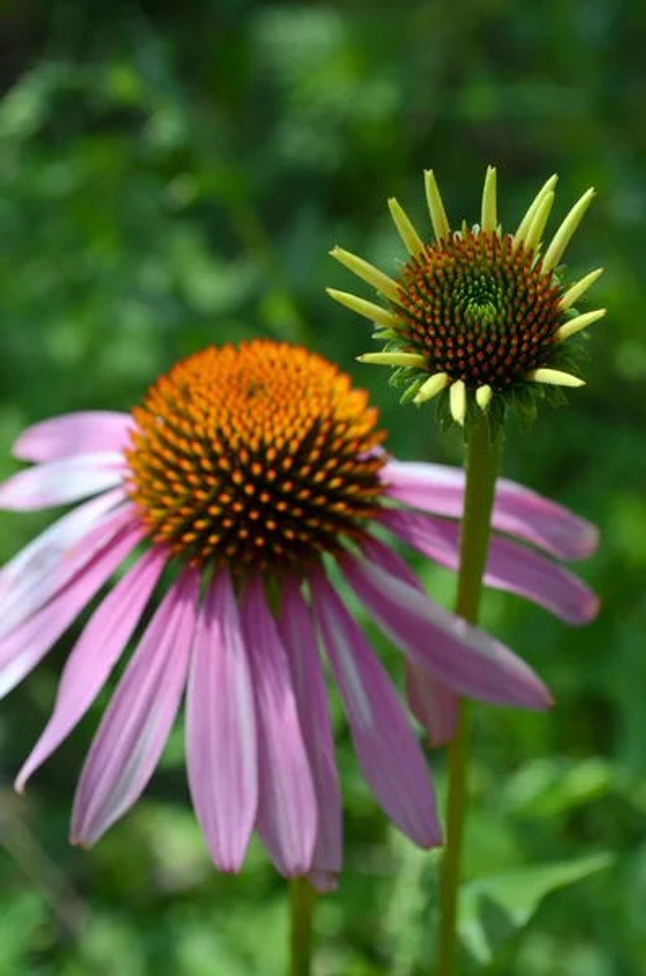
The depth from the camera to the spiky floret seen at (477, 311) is 24.7 cm.
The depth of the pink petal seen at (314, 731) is 28.5 cm.
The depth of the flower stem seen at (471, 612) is 27.6 cm.
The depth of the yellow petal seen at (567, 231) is 24.8 cm.
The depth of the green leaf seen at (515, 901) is 30.5 cm.
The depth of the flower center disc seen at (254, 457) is 31.2 cm.
